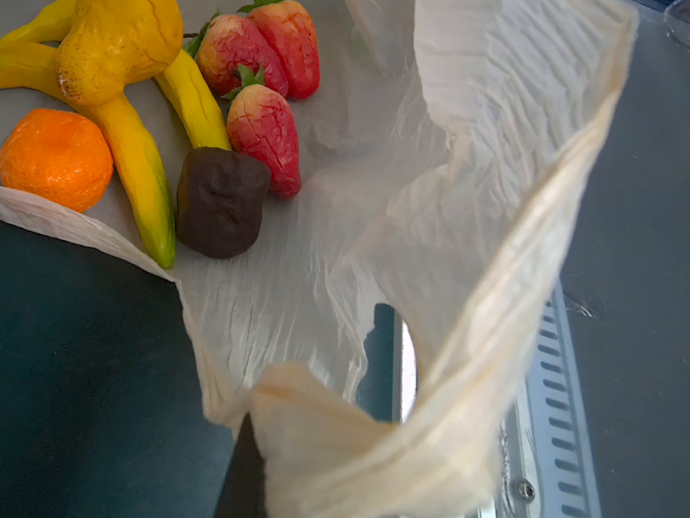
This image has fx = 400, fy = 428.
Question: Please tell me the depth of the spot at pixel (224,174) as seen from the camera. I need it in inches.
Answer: 8.0 in.

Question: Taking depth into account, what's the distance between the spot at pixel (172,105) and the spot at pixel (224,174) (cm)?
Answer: 9.4 cm.

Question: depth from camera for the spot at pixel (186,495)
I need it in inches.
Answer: 7.8 in.

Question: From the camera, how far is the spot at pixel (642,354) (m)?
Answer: 0.370 m.

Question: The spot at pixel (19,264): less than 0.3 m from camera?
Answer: Yes.

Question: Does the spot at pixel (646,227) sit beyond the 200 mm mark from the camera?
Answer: Yes.

